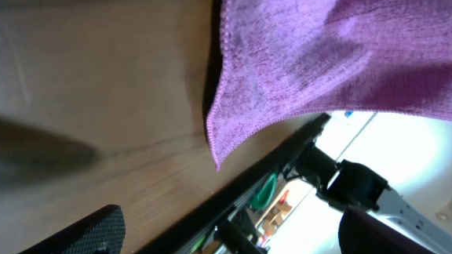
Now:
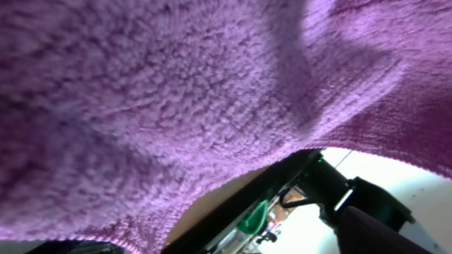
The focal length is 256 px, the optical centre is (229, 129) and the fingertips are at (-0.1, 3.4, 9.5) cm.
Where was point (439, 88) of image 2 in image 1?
[388, 66]
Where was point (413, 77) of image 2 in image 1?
[374, 60]
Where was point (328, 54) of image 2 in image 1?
[328, 43]
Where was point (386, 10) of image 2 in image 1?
[361, 19]
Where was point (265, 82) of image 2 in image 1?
[298, 53]
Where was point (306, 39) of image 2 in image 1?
[316, 33]
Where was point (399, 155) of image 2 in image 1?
[370, 107]
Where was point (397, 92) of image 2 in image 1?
[365, 70]
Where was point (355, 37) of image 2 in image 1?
[344, 34]
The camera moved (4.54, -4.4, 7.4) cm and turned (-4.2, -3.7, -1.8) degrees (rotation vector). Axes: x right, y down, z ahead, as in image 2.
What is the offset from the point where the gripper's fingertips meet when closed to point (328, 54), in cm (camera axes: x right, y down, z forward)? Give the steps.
In image 1: (328, 43)
Lens distortion: small
Without the rotation = (328, 43) rotated by (4.2, 3.7, 1.8) degrees = (354, 22)
Shift in y = 22 - 54 = -32 px
Pixels from centre = 22 - 129 = -107 px
Depth = (focal length * move down - pixels from centre * move ahead) / shift = (256 * (-4.4) - (-107) * 7.4) / (-32) = (-1126.4 - (-791.8)) / (-32) = -334.6 / (-32) = 10.5 cm
Right of the camera = (x - centre x) * depth / focal length = (328 - 229) * 10.5 / 256 = 4.1 cm
Down from the camera = (y - centre y) * depth / focal length = (54 - 129) * 10.5 / 256 = -3.1 cm
From the fingertips = (right, down, depth) - fingertips = (4.1, -3.1, 10.5) - (-0.1, 3.4, 9.5) = (4.2, -6.5, 1.0) cm
Would closing now pinch that exact spot? no
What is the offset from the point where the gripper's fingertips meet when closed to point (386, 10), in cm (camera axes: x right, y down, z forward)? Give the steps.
In image 1: (361, 19)
Lens distortion: small, but the point shifts too little to triangulate reliably
Estimated depth ≈ 9.0 cm
Right of the camera = (x - centre x) * depth / focal length = (386 - 229) * 9.0 / 256 = 5.5 cm
Down from the camera = (y - centre y) * depth / focal length = (10 - 129) * 9.0 / 256 = -4.2 cm
From the fingertips = (right, down, depth) - fingertips = (5.5, -4.2, 9.0) - (-0.1, 3.4, 9.5) = (5.6, -7.6, -0.5) cm
Would closing now pinch that exact spot? no
